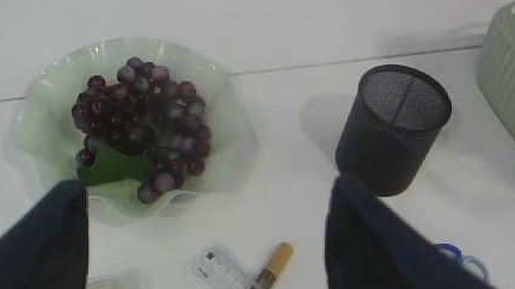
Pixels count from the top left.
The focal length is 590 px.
To widen the gripper's gap from the grape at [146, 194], is a move to the left or to the right needed?

right

If the gripper moves 200 mm straight forward, do its fingertips undershoot the position level with the grape? Reply YES or NO.

YES

